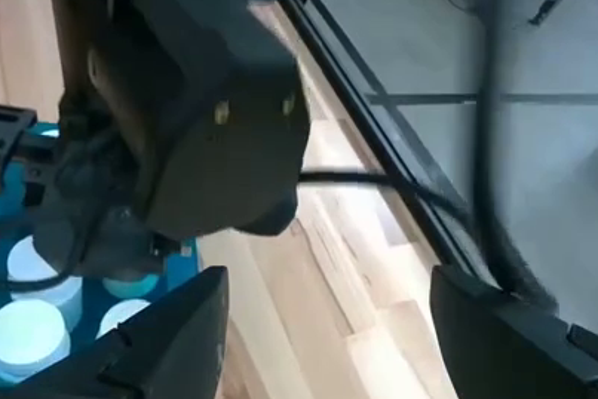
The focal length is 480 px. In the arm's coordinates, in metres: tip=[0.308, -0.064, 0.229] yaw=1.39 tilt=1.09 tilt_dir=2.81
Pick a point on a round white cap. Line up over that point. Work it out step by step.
Round white cap: pixel (25, 332)
Spot straight below the gripper: below the image
Gap right in the image ≈ -0.104 m
Gap up in the image ≈ 0.054 m
Image right, in the arm's axes = (cos(yaw), sin(yaw)) = (cos(1.39), sin(1.39)) = (0.180, 0.984)
Image up, in the arm's axes = (-sin(yaw), cos(yaw)) = (-0.984, 0.180)
Move = gap right × image right + gap up × image up = -0.104 × (0.180, 0.984) + 0.054 × (-0.984, 0.180) = (-0.072, -0.093) m
New position = tip + move = (0.308, -0.064) + (-0.072, -0.093) = (0.236, -0.157) m
Length of the move = √((-0.072)² + (-0.093)²) = 0.118 m
Lined up before the move (within 0.02 m)? 0.118 ≥ 0.02, so no
